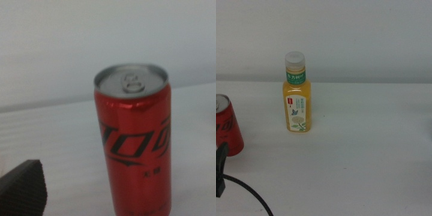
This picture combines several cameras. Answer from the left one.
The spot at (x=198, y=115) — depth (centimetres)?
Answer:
40.0
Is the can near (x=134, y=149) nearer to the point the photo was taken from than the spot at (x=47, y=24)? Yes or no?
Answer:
Yes
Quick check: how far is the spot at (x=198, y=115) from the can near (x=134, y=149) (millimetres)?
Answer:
238
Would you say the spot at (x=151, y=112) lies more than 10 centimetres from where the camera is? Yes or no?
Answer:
Yes
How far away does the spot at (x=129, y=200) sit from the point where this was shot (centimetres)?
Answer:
22.7
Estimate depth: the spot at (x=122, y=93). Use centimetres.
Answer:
18.3
